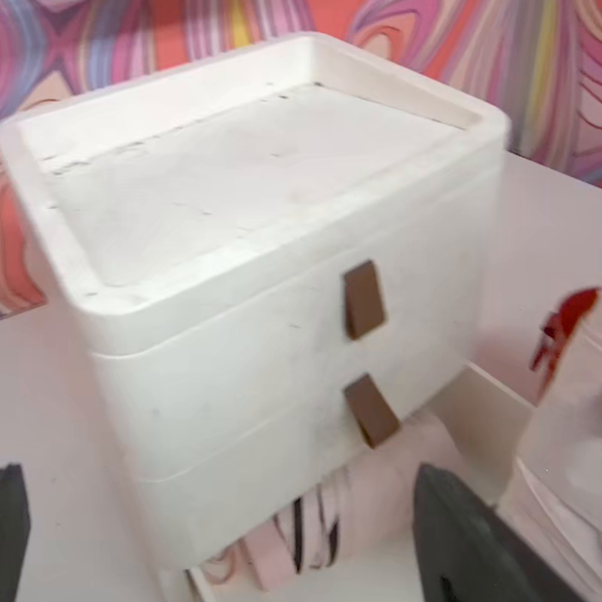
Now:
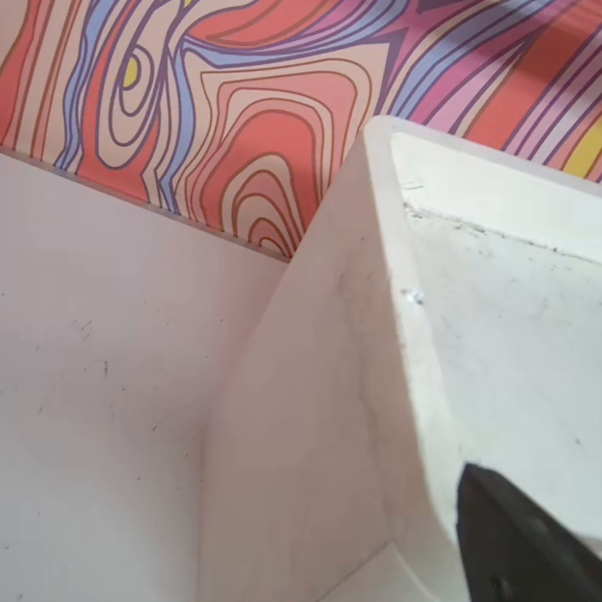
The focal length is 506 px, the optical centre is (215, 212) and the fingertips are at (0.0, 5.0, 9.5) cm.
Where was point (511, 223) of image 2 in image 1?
[155, 125]
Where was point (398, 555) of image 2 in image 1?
[94, 354]
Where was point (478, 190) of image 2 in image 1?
[114, 119]
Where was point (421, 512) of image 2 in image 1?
[81, 316]
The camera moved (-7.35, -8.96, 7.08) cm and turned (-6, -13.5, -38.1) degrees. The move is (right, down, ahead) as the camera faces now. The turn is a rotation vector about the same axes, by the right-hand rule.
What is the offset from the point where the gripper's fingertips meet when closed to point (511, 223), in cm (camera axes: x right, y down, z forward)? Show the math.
In image 1: (155, 125)
Lens distortion: small
With the camera's turn undone = (155, 125) rotated by (6, 13.5, 38.1) degrees = (353, 91)
Disparity in x = 353 - 511 = -158 px
Pixels from centre = 353 - 215 = 138 px
Depth = (focal length × move right - pixels from centre × move ahead) / disparity = (506 × (-7.35) - 138 × 7.08) / (-158) = (-3719.1 - 977.04) / (-158) = -4696.14 / (-158) = 29.7 cm
Right of the camera = (x - centre x) × depth / focal length = (511 - 215) × 29.7 / 506 = 17.4 cm
Down from the camera = (y - centre y) × depth / focal length = (223 - 212) × 29.7 / 506 = 0.6 cm
From the fingertips = (right, down, depth) - fingertips = (17.4, 0.6, 29.7) - (0.0, 5.0, 9.5) = (17.4, -4.4, 20.2) cm
Between the fingers? no
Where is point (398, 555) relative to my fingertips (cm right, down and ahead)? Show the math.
In image 1: (94, 354)
Lens distortion: small
With the camera's turn undone = (94, 354) rotated by (6, 13.5, 38.1) degrees = (167, 236)
Disparity in y = 236 - 555 = -319 px
Pixels from centre = 236 - 212 = 24 px
Depth = (focal length × move down - pixels from centre × move ahead) / disparity = (506 × (-8.96) - 24 × 7.08) / (-319) = (-4533.76 - 169.92) / (-319) = -4703.68 / (-319) = 14.7 cm
Right of the camera ≈ 5.3 cm
Down from the camera ≈ 9.4 cm
From the fingertips = (right, down, depth) - fingertips = (5.3, 9.4, 14.7) - (0.0, 5.0, 9.5) = (5.3, 4.4, 5.2) cm
Between the fingers? no
